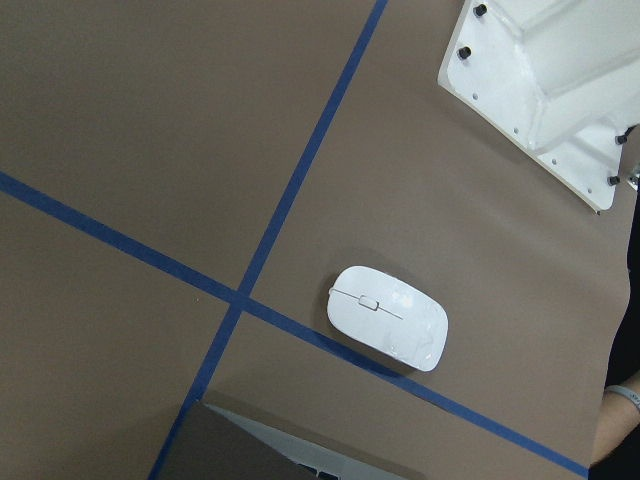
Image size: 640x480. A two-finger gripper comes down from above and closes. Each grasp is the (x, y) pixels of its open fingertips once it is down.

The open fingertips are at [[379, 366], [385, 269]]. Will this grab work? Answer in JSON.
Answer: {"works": true}

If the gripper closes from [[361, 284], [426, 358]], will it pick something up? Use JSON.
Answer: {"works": false, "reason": "too_narrow"}

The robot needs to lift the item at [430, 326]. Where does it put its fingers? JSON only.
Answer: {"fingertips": [[369, 365], [402, 274]]}

